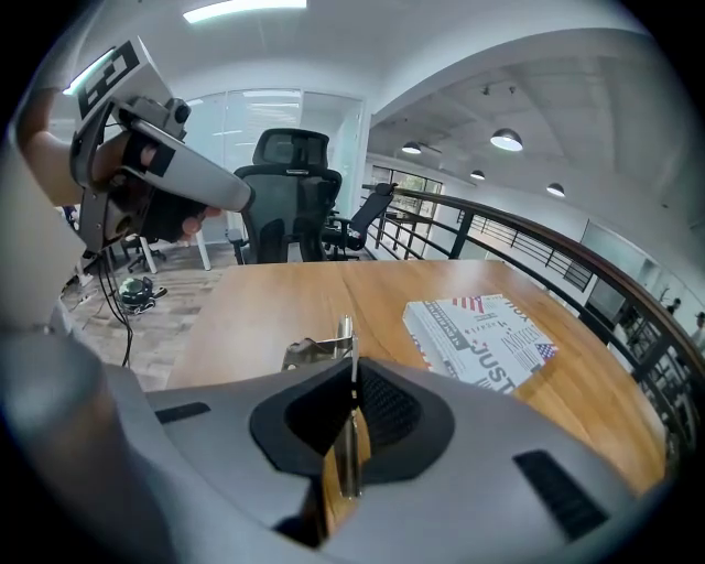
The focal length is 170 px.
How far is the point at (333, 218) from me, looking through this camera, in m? 1.405 m
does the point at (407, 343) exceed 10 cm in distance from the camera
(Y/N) Y
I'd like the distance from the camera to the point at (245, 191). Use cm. 9.8 cm
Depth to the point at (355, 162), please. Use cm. 229.0 cm
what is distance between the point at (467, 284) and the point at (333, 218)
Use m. 1.256 m
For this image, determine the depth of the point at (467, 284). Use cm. 38.9 cm
